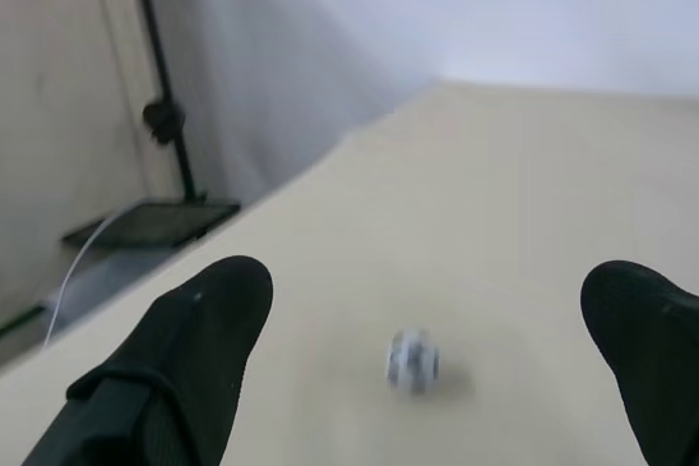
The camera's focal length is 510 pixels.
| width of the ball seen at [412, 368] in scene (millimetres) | 21 |
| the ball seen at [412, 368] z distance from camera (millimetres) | 205 |
